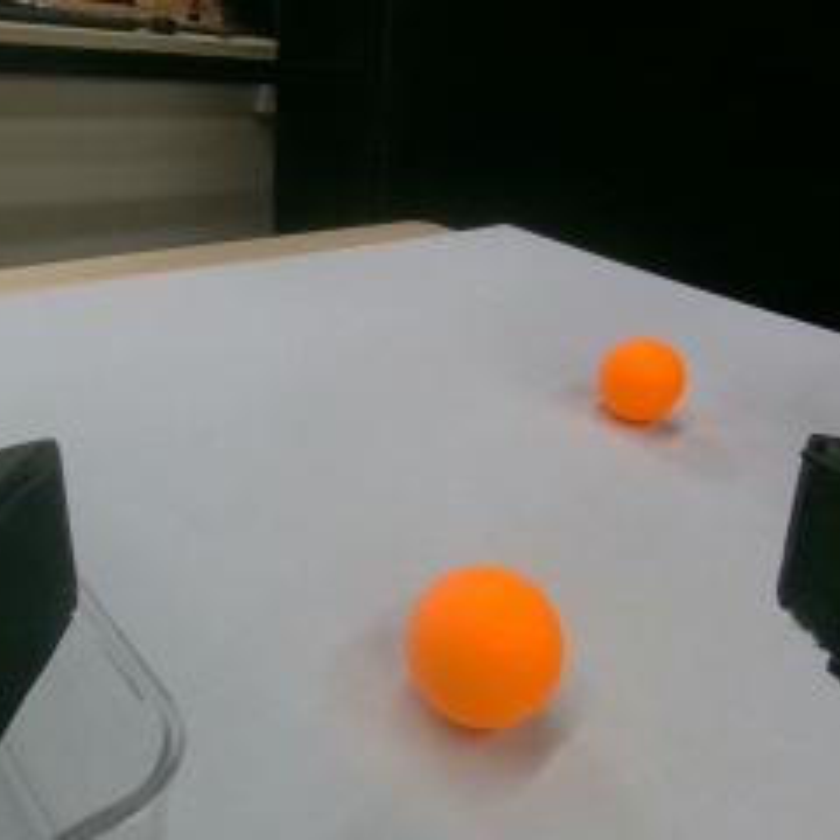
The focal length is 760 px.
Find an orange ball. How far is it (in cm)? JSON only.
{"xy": [488, 624], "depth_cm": 18.1}
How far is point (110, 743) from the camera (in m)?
0.105
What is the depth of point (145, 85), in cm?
155.4
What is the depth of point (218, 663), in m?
0.207
